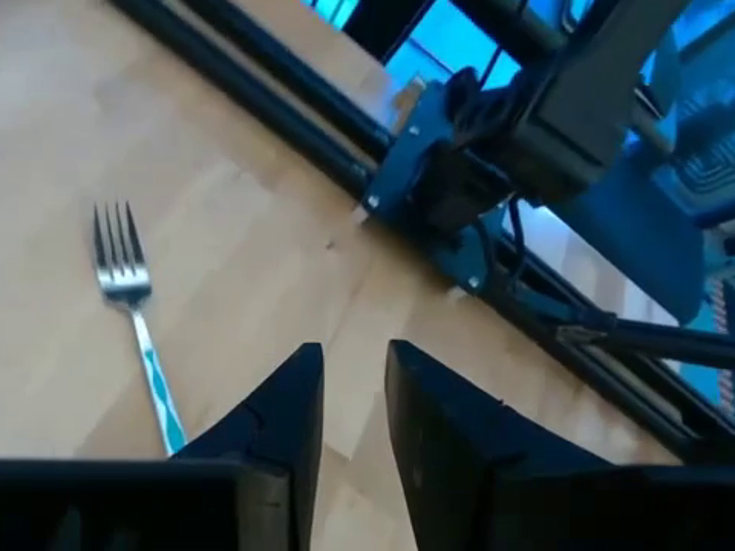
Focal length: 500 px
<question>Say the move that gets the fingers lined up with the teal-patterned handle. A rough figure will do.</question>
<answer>Left by 3in / down by 5in.</answer>
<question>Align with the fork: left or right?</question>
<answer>Left.</answer>
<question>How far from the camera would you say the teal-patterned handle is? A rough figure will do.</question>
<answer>11in.</answer>
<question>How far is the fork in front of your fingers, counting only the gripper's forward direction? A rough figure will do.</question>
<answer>7in.</answer>
